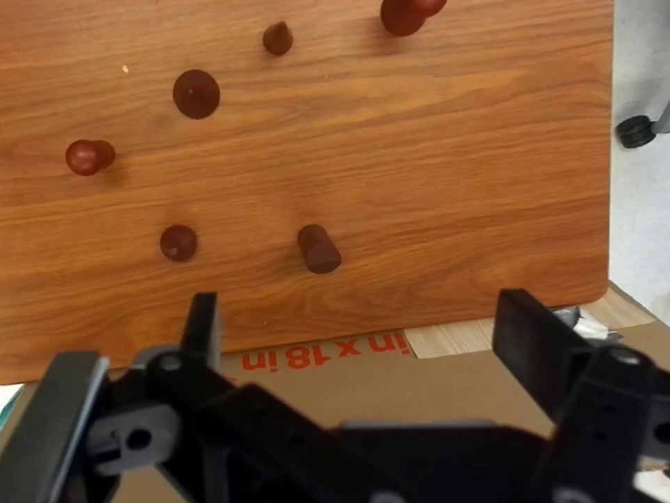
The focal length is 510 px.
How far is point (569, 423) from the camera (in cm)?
8.7
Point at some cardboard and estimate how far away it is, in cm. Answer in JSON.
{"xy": [419, 388], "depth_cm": 43.6}
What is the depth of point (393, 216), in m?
0.47
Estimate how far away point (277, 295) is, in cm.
48.7
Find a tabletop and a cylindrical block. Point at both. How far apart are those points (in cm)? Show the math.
Tabletop: at (455, 174), depth ≈ 45.9 cm
Cylindrical block: at (319, 249), depth ≈ 40.7 cm
Gap in the image plane ≈ 14.4 cm
Depth gap = 45.9 − 40.7 = 5.2 cm
Distance = √(gap in the image plane² + depth gap²) = √(14.4² + 5.2²) = 15.3 cm
